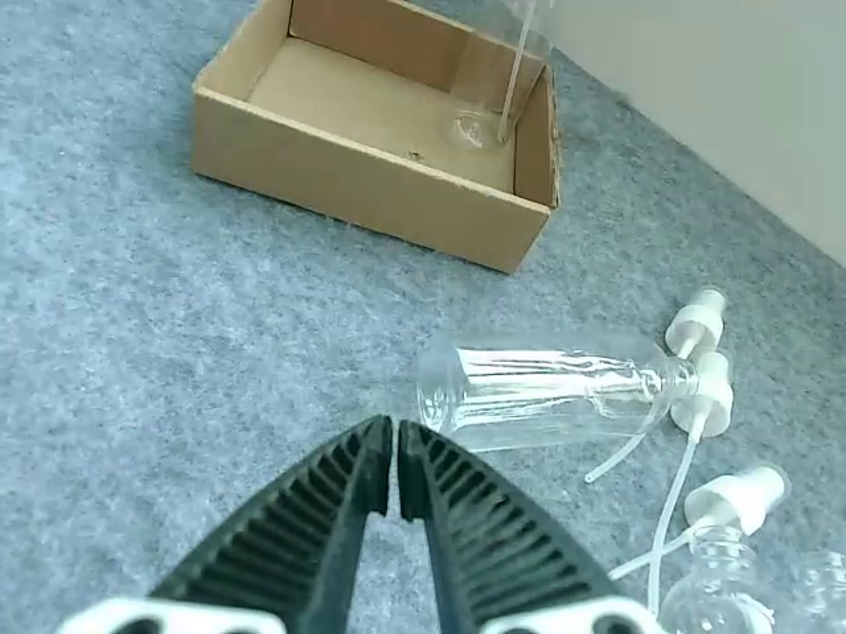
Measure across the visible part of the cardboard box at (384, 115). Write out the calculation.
Physical size ≈ 15.6 cm
Edges: (213, 60), (556, 170)
Size in pixels = √((556 - 213)² + (170 - 60)²) = 360 px
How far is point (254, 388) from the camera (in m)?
0.205
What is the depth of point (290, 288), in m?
0.237
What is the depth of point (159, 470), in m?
0.178
